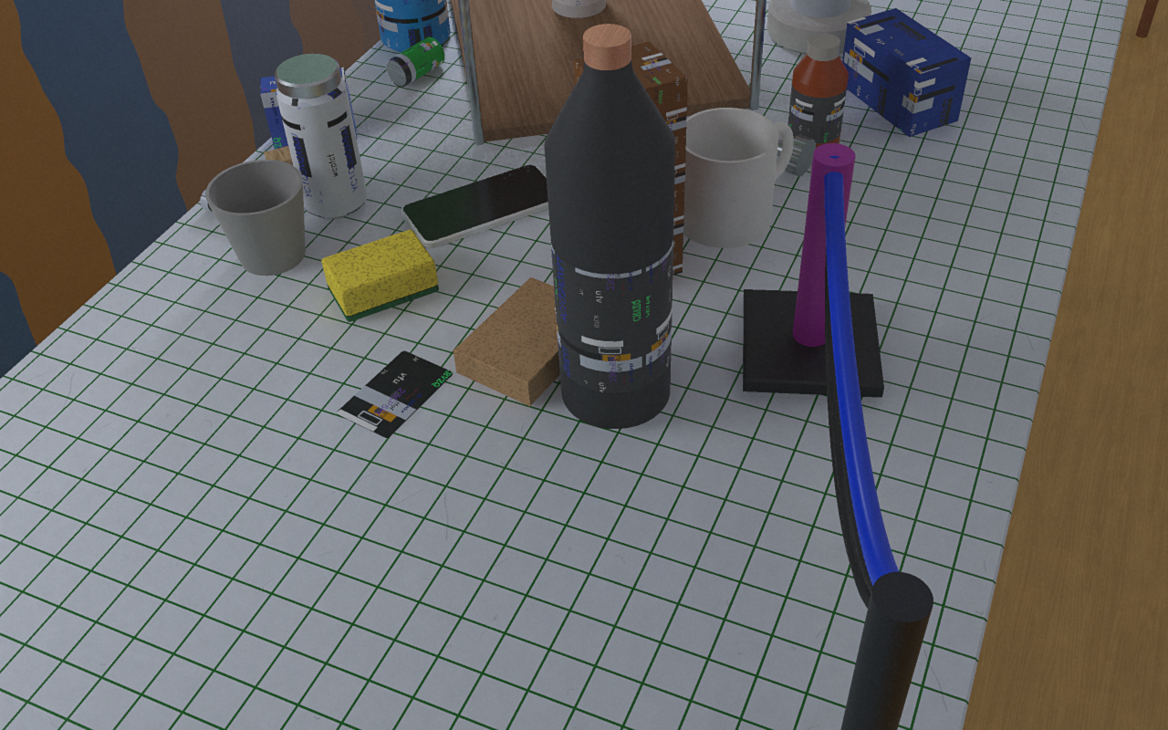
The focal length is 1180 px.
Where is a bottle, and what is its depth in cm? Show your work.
Pixel: (818, 91)
Opposite edges: (812, 138), (825, 34)
Span in pixels = sqrt((825 - 812)**2 + (138 - 34)**2) = 105 px
Real span ~ 10.0 cm
Depth = focal length * real span / span in pixels = 1180 * 10.0 / 105 = 112.4 cm
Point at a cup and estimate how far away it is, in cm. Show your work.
Pixel: (265, 230)
Opposite edges: (253, 161), (257, 275)
Span in pixels = sqrt((257 - 253)**2 + (275 - 161)**2) = 114 px
Real span ~ 10.5 cm
Depth = focal length * real span / span in pixels = 1180 * 10.5 / 114 = 108.7 cm
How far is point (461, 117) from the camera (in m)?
1.256
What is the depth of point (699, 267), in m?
1.057
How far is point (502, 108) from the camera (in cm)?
124.2
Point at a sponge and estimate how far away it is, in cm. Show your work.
Pixel: (380, 275)
Opposite edges: (330, 292), (431, 258)
Span in pixels = sqrt((431 - 330)**2 + (292 - 258)**2) = 107 px
Real span ~ 9.1 cm
Depth = focal length * real span / span in pixels = 1180 * 9.1 / 107 = 100.4 cm
